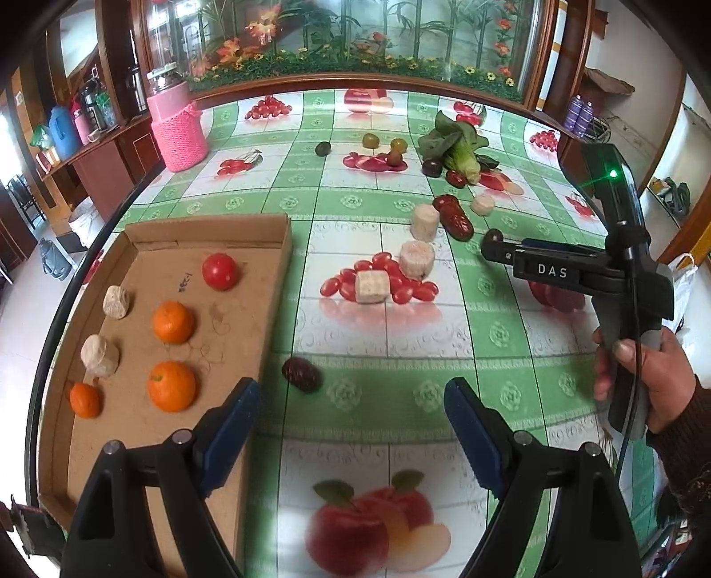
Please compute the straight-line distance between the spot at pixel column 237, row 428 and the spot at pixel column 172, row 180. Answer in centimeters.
That's roughly 41.2 centimeters.

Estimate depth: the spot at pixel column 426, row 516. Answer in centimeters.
The depth is 12.7 centimeters.

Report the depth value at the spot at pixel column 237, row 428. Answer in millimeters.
Depth: 85 millimeters.

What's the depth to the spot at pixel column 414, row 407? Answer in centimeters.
It's about 16.9 centimeters away.

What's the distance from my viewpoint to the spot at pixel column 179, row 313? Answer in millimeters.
It's about 170 millimeters away.

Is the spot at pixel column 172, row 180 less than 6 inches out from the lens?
No.

